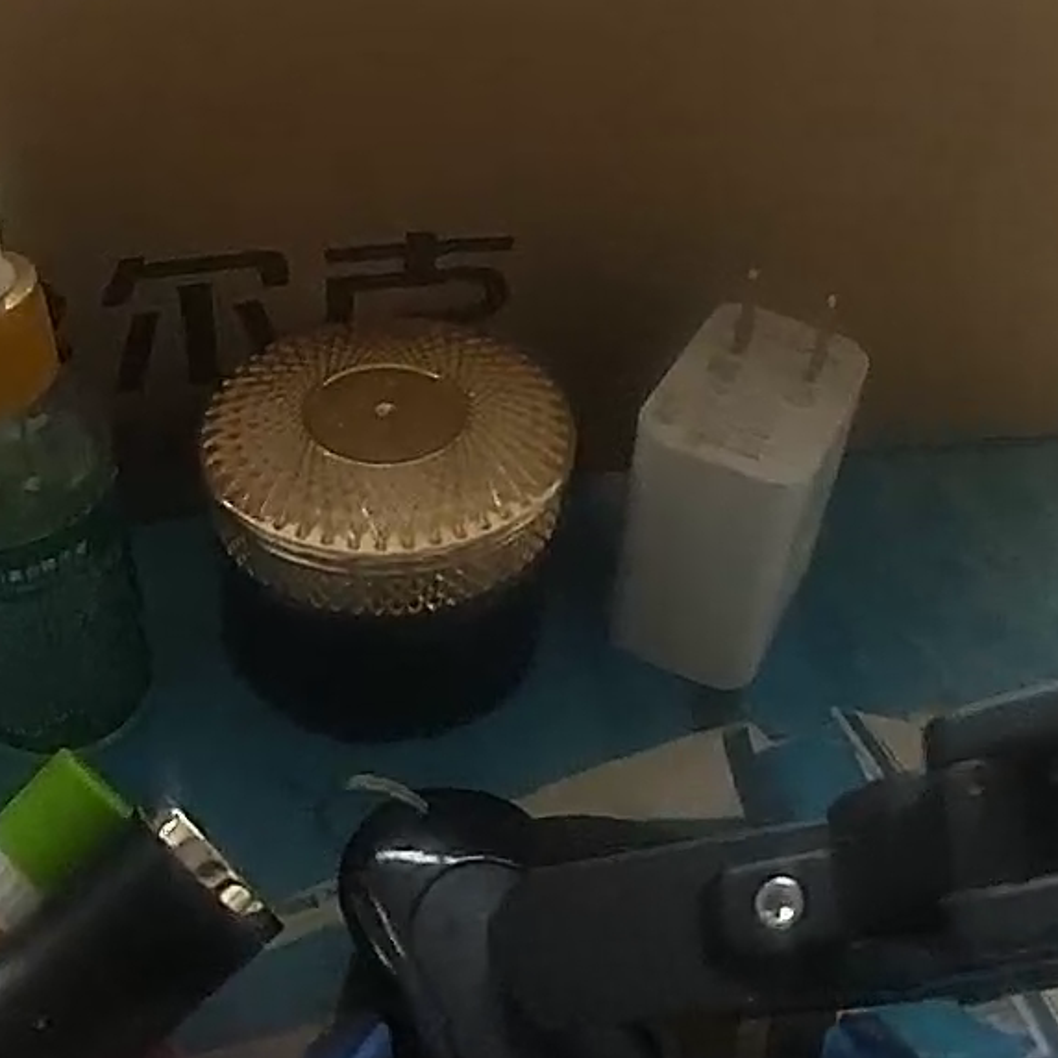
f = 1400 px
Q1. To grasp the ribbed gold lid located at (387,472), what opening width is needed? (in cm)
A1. roughly 5.3 cm

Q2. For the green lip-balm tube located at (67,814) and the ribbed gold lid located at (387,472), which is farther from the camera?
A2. the ribbed gold lid

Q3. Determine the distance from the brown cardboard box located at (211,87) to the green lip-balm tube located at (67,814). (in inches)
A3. roughly 4.1 in

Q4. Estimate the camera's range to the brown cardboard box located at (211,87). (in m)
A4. roughly 0.180 m

